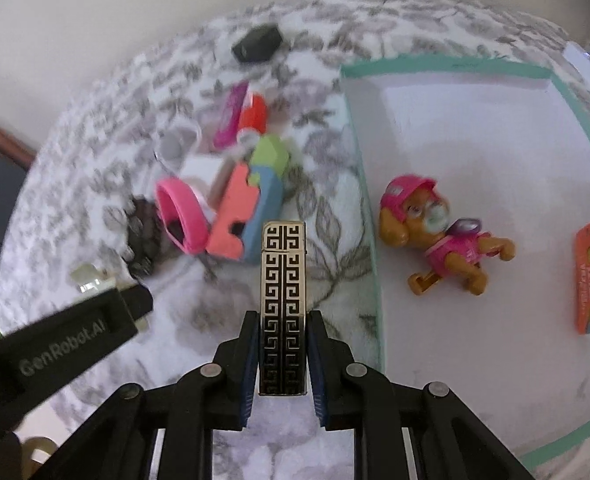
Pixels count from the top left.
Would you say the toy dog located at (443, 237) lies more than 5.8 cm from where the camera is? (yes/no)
Yes.

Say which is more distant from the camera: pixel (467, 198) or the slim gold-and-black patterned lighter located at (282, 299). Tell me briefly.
pixel (467, 198)

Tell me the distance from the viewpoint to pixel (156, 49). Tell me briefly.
Maybe 42.0 cm.

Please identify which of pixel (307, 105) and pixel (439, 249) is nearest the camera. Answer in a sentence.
Pixel (439, 249) is nearer.

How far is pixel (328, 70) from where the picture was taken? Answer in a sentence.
Its depth is about 23.7 cm.

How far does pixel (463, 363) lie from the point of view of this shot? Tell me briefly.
Approximately 12.8 cm.

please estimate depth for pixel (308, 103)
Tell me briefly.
Close to 22.9 cm.

